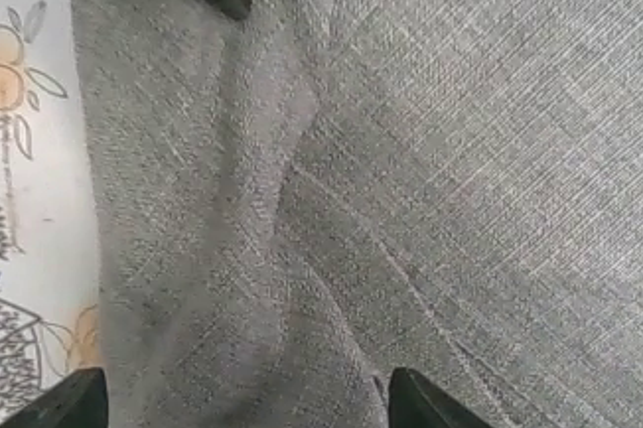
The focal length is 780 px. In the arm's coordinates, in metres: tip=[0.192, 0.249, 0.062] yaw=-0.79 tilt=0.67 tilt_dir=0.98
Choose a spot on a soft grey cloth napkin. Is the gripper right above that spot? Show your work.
Soft grey cloth napkin: at (535, 133)
Spot straight below the gripper: (261, 356)
Offset right in the image ≈ 0.059 m
Offset up in the image ≈ 0.047 m
Image right, in the arm's axes = (cos(yaw), sin(yaw)) = (cos(-0.79), sin(-0.79)) = (0.704, -0.710)
Image up, in the arm's axes = (-sin(yaw), cos(yaw)) = (0.710, 0.704)
Move = offset right · image right + offset up · image up = 0.059 · (0.704, -0.710) + 0.047 · (0.710, 0.704) = (0.075, -0.009) m
New position = tip + move = (0.192, 0.249) + (0.075, -0.009) = (0.267, 0.240) m
Distance to move = √(0.075² + (-0.009)²) = 0.076 m
Lined up (within 0.02 m)? 0.076 ≥ 0.02, so no
